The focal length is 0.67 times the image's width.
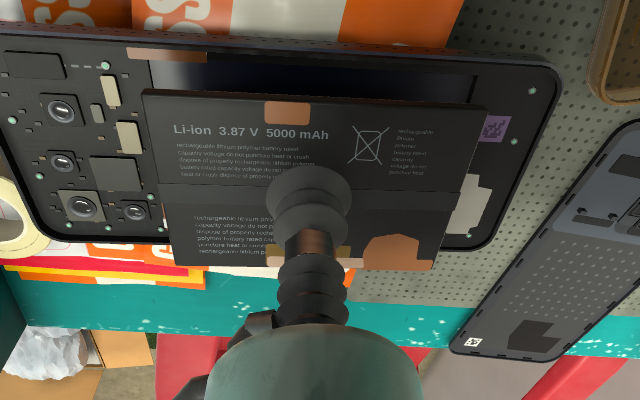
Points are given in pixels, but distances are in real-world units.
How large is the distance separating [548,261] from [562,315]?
0.051 m

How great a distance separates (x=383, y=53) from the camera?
11.4 centimetres

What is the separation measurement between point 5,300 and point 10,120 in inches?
5.16

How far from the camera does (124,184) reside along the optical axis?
13.9cm

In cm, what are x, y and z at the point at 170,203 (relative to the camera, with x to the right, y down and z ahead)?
(-4.3, 0.1, 12.3)

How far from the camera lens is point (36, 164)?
0.134 m

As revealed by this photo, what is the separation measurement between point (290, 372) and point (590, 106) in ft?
0.500

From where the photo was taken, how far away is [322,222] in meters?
0.110

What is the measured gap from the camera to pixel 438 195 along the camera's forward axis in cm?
12.6

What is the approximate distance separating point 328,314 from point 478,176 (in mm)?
79

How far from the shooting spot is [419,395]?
7.2cm

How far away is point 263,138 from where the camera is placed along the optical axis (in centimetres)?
11.1

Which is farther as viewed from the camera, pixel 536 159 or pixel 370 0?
pixel 536 159

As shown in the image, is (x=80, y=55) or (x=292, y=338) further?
(x=80, y=55)

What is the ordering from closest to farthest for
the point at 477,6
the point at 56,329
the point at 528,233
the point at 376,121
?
the point at 376,121 → the point at 477,6 → the point at 528,233 → the point at 56,329

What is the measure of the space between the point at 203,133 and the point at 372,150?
44 mm

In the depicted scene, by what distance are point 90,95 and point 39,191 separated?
4.3 centimetres

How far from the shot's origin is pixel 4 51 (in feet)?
0.364

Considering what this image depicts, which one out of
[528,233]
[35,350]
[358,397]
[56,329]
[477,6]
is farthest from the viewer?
[35,350]

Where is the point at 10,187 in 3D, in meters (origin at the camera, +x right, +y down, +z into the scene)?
(-0.104, -0.004, 0.145)

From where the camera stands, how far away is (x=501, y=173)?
142 millimetres

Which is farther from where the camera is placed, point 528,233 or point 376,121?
point 528,233

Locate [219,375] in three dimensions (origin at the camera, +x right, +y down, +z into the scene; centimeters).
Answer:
(-1.7, 2.9, 7.1)
